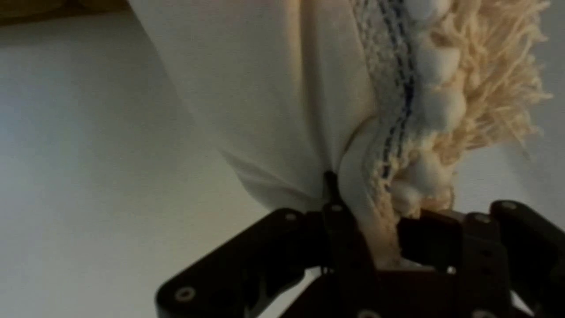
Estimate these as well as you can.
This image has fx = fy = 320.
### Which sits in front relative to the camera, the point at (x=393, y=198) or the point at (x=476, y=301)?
The point at (x=476, y=301)

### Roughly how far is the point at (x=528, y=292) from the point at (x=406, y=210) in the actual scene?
1.7 inches

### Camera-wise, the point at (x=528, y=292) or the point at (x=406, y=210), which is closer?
The point at (x=528, y=292)

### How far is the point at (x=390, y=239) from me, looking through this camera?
4.4 inches

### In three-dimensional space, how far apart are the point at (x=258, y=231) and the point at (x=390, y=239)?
1.8 inches

